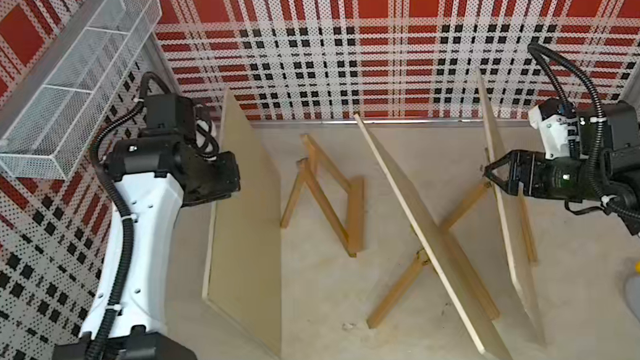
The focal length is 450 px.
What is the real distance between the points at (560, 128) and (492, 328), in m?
0.40
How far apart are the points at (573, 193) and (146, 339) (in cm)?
52.4
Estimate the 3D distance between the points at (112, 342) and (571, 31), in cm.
106.8
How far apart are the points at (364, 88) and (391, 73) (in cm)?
8.9
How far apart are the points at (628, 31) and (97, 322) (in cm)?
115.7
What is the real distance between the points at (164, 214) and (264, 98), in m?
0.77
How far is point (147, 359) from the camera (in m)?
0.40
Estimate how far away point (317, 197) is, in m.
0.87
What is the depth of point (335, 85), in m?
1.20
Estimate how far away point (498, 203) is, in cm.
67.7
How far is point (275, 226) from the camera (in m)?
1.03
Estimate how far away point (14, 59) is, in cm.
69.5
